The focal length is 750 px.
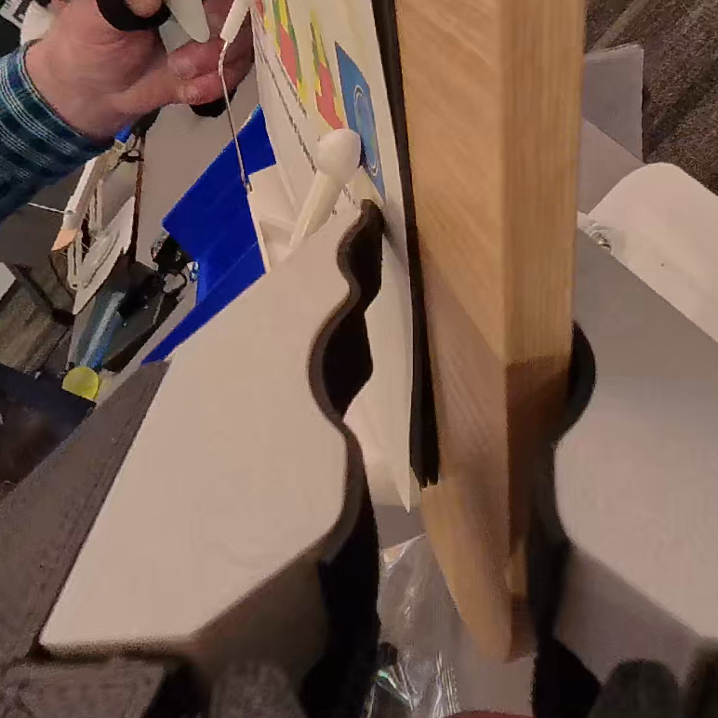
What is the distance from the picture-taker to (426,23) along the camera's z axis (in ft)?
0.29

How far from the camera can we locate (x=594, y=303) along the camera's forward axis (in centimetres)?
10.0

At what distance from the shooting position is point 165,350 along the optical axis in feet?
2.46

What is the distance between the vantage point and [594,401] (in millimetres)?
85

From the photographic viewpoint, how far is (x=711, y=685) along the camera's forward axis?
63 millimetres

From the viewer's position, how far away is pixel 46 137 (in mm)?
487

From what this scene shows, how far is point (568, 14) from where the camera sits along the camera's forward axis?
0.226 feet

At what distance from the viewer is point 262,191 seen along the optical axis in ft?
1.08

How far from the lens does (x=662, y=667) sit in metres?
0.06
